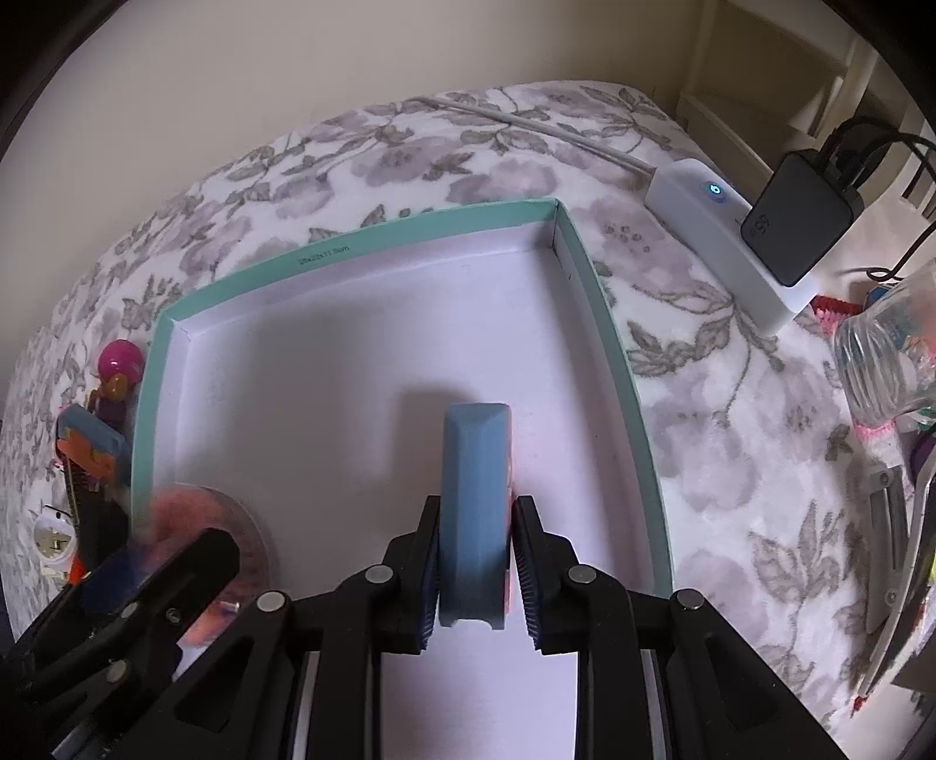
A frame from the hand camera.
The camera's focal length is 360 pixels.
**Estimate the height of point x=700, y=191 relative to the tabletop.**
3 cm.

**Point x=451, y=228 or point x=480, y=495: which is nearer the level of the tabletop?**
Point x=451, y=228.

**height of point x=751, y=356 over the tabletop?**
0 cm.

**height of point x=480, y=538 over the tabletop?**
4 cm.

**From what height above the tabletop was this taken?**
14 cm.

